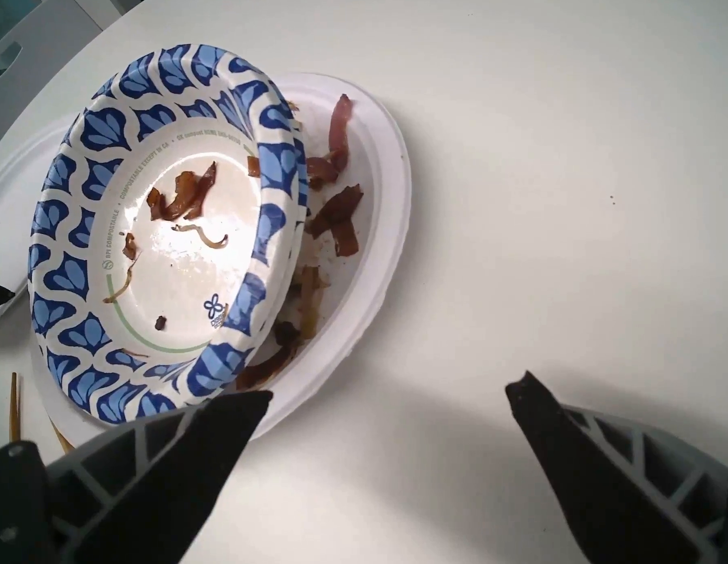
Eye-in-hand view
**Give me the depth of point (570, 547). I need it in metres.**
Around 0.122m.

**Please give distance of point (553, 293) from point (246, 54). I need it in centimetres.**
About 33.5cm apart.

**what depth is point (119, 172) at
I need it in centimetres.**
It's about 22.6cm away.

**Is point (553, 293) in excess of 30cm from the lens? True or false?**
False.

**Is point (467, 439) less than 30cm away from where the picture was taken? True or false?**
True.

